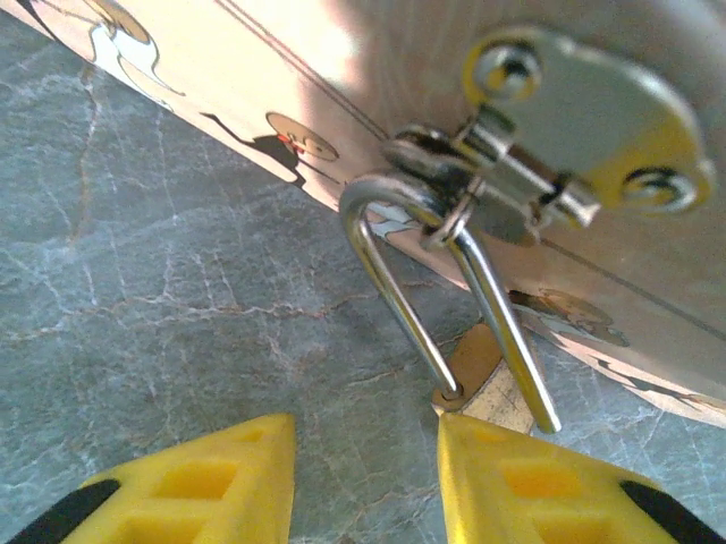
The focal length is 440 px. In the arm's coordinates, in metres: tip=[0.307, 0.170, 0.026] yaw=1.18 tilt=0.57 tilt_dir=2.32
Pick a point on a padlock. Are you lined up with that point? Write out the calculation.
Padlock: at (482, 368)
Where the gripper would land: (355, 418)
Error right in the picture ≈ 0.023 m
Error up in the picture ≈ 0.014 m
Picture right, in the arm's axes = (cos(yaw), sin(yaw)) = (cos(1.18), sin(1.18)) = (0.381, 0.925)
Picture up, in the arm's axes = (-sin(yaw), cos(yaw)) = (-0.925, 0.381)
Move = error right · picture right + error up · picture up = 0.023 · (0.381, 0.925) + 0.014 · (-0.925, 0.381) = (-0.004, 0.027) m
New position = tip + move = (0.307, 0.170) + (-0.004, 0.027) = (0.303, 0.197) m
Length of the move = √((-0.004)² + 0.027²) = 0.027 m
Lined up (within 0.02 m)? 0.027 ≥ 0.02, so no
